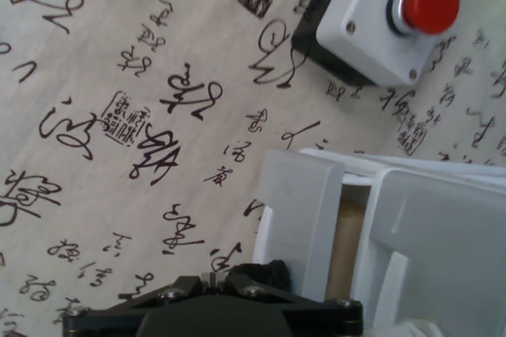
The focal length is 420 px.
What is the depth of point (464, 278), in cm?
17.9
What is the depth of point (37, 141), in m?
0.260
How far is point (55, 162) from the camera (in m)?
0.266
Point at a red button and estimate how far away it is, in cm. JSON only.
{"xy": [429, 14], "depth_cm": 23.6}
